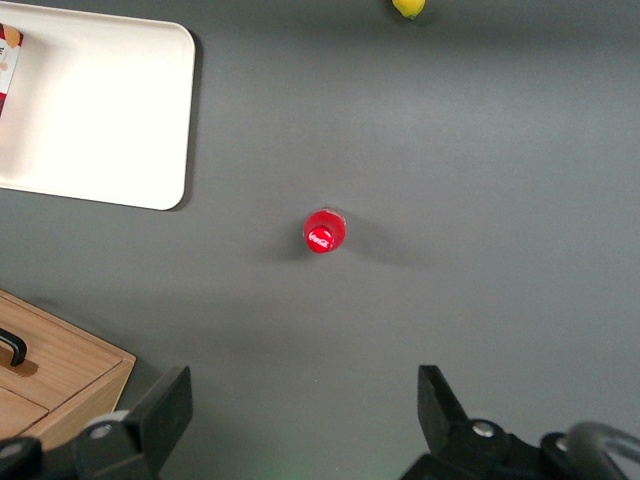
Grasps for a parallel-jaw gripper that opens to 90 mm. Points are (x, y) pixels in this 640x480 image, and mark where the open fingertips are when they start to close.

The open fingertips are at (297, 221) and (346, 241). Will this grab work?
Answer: Yes

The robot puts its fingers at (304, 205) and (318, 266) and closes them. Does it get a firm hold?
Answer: Yes

